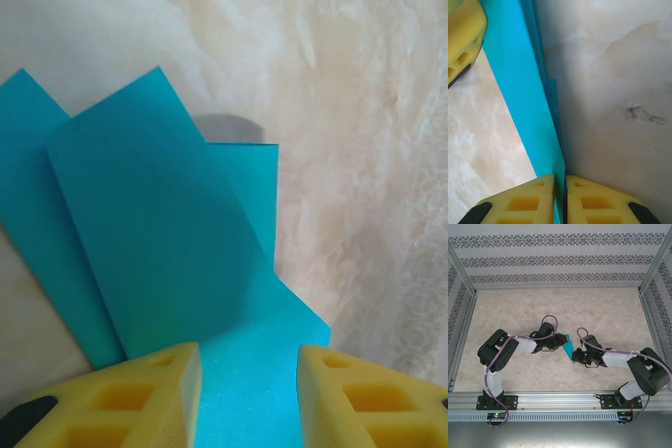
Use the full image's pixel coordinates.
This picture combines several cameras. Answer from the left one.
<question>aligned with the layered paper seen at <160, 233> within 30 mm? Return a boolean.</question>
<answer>false</answer>
